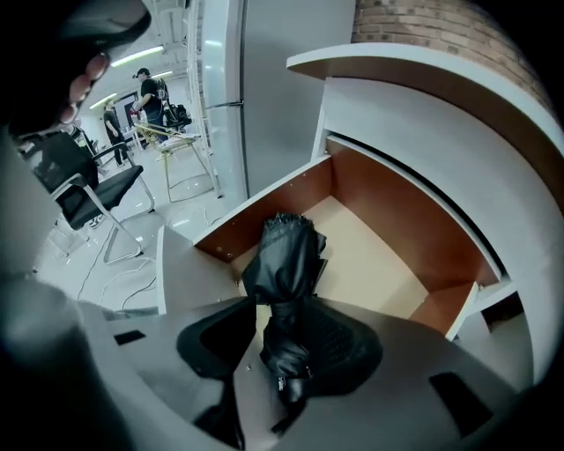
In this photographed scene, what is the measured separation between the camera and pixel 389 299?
0.159 meters

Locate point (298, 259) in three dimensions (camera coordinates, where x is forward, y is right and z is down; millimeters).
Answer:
(166, 19, 38)

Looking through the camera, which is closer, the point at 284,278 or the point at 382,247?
the point at 284,278

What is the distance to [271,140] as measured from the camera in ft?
1.488

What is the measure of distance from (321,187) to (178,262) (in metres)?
0.255

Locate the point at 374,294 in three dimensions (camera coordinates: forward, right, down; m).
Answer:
(0.170, 0.140, 0.100)

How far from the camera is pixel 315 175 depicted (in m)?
0.212

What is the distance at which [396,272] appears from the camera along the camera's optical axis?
0.173 meters

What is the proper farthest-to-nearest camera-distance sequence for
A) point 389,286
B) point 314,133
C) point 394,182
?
point 314,133 → point 389,286 → point 394,182

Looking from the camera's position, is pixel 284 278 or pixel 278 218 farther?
pixel 278 218

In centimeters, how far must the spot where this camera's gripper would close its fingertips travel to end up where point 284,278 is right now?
5.1

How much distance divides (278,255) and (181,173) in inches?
67.00

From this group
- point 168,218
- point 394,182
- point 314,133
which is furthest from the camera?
point 168,218

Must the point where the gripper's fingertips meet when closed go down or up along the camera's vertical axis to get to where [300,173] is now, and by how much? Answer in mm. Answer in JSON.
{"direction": "up", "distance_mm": 139}

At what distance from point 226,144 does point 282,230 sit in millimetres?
448

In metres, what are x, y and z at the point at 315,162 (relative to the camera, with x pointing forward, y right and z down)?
(0.199, 0.052, -0.109)

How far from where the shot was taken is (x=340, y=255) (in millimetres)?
212

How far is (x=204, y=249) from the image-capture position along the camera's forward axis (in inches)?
7.78

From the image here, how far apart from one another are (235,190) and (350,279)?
1.760 feet

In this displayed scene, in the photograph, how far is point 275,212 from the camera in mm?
225

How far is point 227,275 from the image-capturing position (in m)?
0.227

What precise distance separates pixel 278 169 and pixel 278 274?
0.529 metres

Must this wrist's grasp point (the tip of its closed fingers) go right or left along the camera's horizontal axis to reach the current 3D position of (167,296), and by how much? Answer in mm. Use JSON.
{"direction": "left", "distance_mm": 101}

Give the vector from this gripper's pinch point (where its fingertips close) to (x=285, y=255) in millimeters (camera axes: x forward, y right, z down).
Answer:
(59, 11, -21)

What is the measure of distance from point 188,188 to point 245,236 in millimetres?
1267

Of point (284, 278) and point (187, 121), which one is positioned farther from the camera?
point (187, 121)

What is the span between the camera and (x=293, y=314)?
14.0 centimetres
